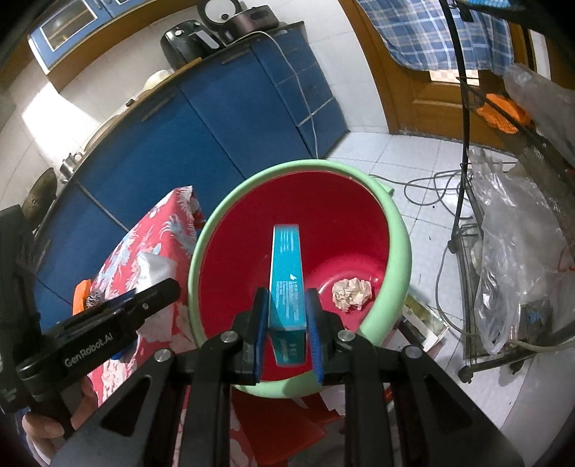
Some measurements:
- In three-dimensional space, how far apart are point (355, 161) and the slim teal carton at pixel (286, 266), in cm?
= 110
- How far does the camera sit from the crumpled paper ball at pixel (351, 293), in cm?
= 35
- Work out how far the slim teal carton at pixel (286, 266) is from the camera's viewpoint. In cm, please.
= 13
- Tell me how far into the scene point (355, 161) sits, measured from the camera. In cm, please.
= 108
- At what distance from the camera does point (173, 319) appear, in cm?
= 19
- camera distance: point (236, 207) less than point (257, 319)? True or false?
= false
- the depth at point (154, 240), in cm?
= 31
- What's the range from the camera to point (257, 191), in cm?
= 28
